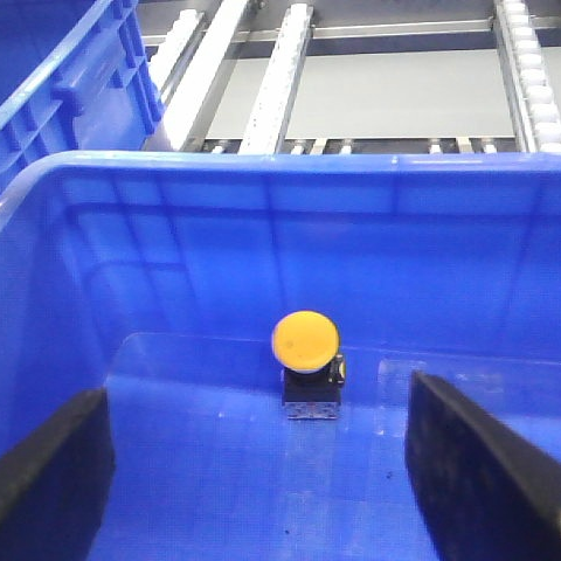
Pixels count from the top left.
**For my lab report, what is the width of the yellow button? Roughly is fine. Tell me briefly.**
Somewhere near 38 mm.

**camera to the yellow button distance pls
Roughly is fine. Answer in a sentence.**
It's 328 mm away.

